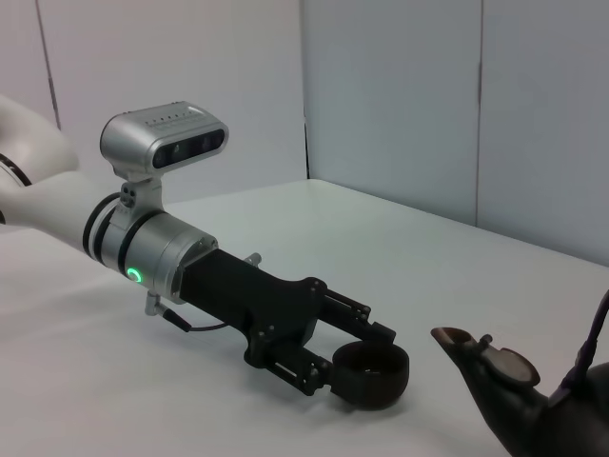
**Work out how far the spot at <95, 20> is from the camera's viewpoint. Tell me briefly.**
Estimated at 0.811 metres.

**is the spot at <183, 90> closer than 0.4 metres to the camera
Return a boolean.**
false

**depth of the spot at <55, 216>
Tell me briefly.**
Approximately 0.438 metres.

**hey which is further back, the spot at <415, 190> or the spot at <186, 129>
Tell me briefly.**
It would be the spot at <415, 190>.

**dist the spot at <55, 216> to the spot at <415, 190>? Tell me briefly.**
0.532 metres

**distance from camera to the spot at <14, 306>? Tell me briefly.**
0.575 metres or so.

**Measure the spot at <183, 90> to the spot at <459, 382>, straight line. Tell me briefly.**
Around 0.662 metres, point to point.

**Give me the range from the camera to the spot at <459, 382>. Tell me briefly.**
It's roughly 0.410 metres from the lens.

